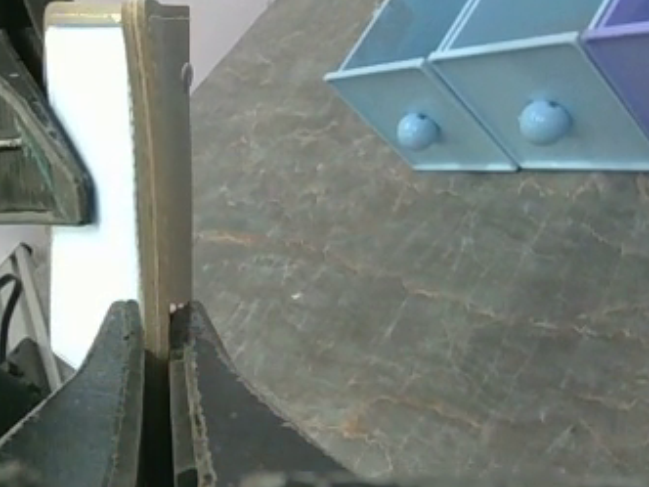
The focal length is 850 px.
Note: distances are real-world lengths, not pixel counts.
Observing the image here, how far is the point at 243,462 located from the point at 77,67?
17.4cm

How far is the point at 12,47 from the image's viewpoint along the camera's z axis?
0.799ft

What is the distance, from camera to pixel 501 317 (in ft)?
1.209

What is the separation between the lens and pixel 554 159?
39.8 cm

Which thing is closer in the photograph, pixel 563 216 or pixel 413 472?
pixel 413 472

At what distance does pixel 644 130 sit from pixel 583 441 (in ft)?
0.393

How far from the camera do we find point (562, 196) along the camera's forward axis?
1.285ft

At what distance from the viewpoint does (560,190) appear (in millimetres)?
395

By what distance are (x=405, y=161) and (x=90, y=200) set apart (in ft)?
0.955

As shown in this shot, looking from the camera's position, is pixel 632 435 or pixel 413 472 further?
pixel 413 472

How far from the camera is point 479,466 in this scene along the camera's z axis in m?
0.330

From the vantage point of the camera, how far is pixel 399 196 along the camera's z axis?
0.470m

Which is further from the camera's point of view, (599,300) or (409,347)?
(409,347)

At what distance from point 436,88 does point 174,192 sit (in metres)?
0.291

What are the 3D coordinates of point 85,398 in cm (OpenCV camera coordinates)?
(-2.8, 1.8, 9.6)

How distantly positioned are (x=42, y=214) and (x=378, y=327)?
21.6 centimetres

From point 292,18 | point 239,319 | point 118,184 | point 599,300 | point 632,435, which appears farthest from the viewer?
point 292,18

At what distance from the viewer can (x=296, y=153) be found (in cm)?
57.5

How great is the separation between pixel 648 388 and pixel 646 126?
9.9 cm

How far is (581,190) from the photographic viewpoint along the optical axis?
386 mm

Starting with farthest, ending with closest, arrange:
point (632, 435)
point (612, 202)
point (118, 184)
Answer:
point (612, 202)
point (632, 435)
point (118, 184)

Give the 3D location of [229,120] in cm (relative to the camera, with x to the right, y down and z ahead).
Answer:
(-7.8, -10.0, 68.4)

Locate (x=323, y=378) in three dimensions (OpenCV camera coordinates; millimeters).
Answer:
(-2, 65, 416)
